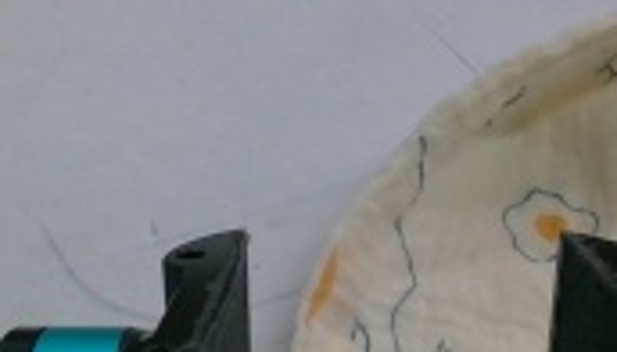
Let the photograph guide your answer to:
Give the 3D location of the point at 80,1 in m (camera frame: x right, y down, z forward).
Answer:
(-0.069, -0.052, 0.243)

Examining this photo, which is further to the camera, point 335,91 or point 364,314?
point 335,91

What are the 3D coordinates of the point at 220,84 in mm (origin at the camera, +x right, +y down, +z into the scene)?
(-25, -25, 226)

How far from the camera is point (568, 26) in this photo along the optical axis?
0.961 feet

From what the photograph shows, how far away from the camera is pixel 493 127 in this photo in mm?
201

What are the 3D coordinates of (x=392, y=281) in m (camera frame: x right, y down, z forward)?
(0.019, 0.024, 0.177)

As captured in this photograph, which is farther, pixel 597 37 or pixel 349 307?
pixel 597 37

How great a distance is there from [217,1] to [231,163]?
76 mm

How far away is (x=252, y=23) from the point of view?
0.253m

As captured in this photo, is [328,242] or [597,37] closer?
[328,242]

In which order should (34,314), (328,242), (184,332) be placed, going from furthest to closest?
(328,242) → (34,314) → (184,332)

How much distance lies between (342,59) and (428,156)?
0.065m

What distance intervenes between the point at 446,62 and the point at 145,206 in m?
0.118

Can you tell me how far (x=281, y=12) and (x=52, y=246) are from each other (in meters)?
0.121

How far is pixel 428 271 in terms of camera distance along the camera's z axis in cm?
18.2

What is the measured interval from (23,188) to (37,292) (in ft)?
0.102

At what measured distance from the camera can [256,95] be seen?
0.741 ft

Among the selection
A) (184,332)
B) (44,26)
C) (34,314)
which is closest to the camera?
(184,332)

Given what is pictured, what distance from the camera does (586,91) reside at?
0.688 feet

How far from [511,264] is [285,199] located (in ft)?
0.191

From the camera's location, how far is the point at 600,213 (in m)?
0.204

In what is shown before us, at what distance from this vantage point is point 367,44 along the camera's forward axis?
0.841 feet

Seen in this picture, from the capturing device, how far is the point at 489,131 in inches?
7.92
